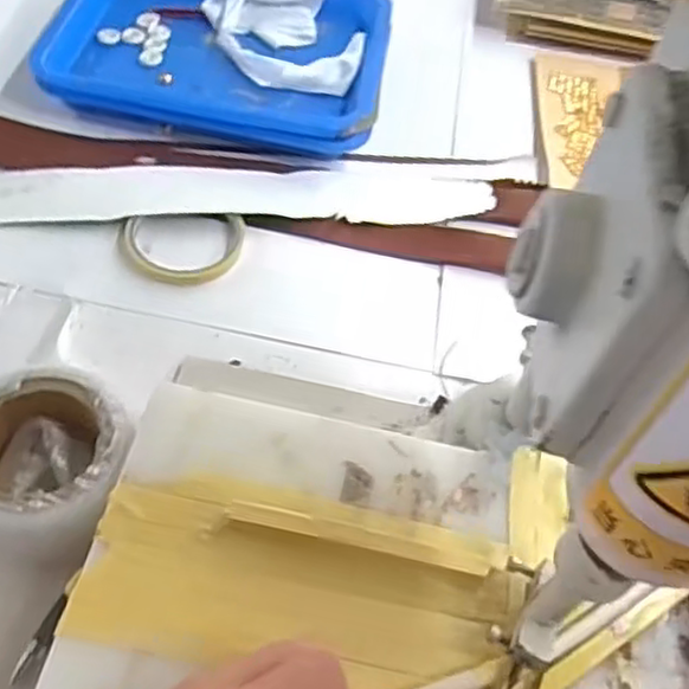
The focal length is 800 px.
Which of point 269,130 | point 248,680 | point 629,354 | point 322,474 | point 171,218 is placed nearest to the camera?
point 629,354

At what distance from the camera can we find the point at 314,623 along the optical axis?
382 mm

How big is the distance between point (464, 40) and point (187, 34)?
0.27 meters

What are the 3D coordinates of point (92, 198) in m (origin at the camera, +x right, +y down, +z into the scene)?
(-0.190, -0.110, 0.592)

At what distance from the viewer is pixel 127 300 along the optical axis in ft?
1.82

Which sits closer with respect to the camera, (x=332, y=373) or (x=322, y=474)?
(x=322, y=474)

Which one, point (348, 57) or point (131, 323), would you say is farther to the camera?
point (348, 57)

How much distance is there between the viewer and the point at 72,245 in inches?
22.33

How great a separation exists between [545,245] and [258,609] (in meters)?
0.23

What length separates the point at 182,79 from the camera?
66.5 cm

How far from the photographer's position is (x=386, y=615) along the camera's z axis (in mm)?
391

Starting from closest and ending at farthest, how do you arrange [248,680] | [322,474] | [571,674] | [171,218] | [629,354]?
[629,354], [248,680], [571,674], [322,474], [171,218]

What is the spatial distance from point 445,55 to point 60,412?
0.50 m

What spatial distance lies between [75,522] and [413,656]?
18.5cm

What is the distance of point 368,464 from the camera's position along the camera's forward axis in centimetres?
43.6

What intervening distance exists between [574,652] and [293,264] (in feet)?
1.06

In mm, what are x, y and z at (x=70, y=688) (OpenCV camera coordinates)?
(-120, 151, 350)

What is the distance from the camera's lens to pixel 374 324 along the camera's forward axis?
575mm

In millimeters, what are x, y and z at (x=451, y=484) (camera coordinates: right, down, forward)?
(58, 76, 438)

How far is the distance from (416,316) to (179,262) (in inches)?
6.97

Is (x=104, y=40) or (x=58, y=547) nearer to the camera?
(x=58, y=547)

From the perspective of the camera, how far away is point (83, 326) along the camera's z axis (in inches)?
20.92

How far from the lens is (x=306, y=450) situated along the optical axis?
0.43m
